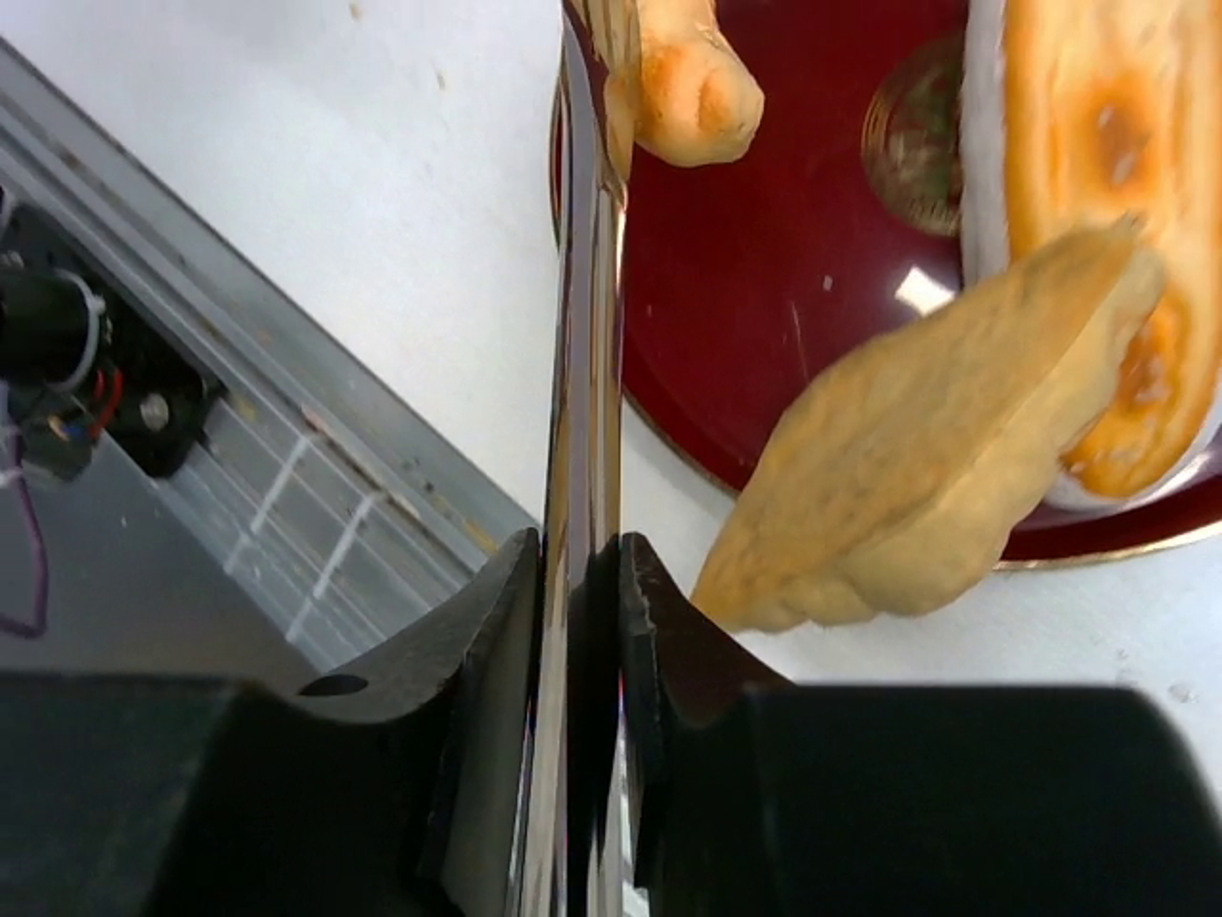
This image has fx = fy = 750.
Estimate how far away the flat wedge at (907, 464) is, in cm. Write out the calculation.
True size: about 13.2 cm
Opposite edges: (790, 628), (1074, 232)
Size in pixels = sqrt((1074 - 790)^2 + (628 - 232)^2) = 487 px
Distance = focal length * true size / size in pixels = 750 * 13.2 / 487 = 20.3 cm
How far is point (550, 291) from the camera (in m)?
0.326
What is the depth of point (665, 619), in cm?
9.8
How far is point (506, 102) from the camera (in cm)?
33.1
